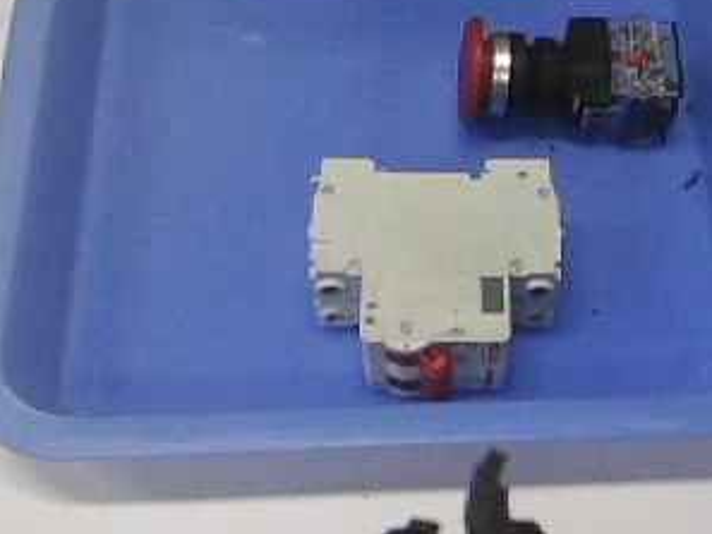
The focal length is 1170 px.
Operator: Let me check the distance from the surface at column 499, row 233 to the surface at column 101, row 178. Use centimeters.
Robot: 14.6 cm
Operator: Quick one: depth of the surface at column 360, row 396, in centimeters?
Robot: 37.2 cm
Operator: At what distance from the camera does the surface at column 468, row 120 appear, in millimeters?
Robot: 421 mm
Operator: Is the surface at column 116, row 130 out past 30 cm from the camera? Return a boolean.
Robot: true
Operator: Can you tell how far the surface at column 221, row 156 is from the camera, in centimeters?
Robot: 42.5 cm
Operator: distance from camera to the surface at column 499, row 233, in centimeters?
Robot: 36.0 cm
